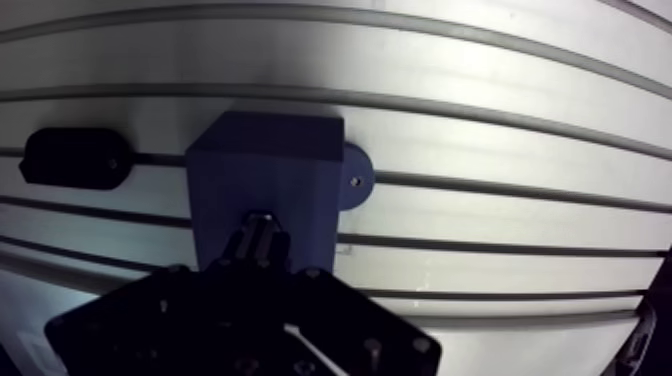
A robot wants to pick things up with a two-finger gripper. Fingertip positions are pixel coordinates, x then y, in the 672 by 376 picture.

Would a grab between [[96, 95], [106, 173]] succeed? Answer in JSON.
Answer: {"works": false, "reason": "finger_hits_object"}

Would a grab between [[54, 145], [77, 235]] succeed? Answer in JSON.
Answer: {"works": false, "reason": "finger_hits_object"}

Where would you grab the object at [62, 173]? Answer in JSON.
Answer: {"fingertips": [[66, 103], [82, 202]]}

